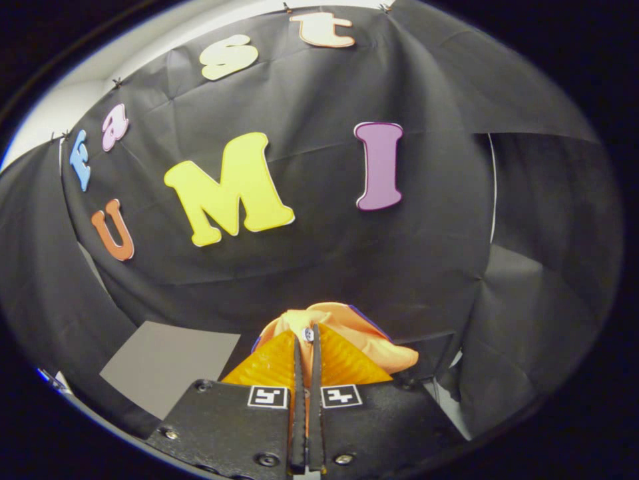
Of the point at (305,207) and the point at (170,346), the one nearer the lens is the point at (170,346).
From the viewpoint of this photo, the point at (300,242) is 68.7 cm away.
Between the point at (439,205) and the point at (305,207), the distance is 42.0 cm.
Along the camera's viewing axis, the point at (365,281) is 78.2 cm out.
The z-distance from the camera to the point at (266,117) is 49.6 cm.
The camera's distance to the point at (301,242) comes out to 68.8 cm.
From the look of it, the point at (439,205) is 61.0 cm from the camera.
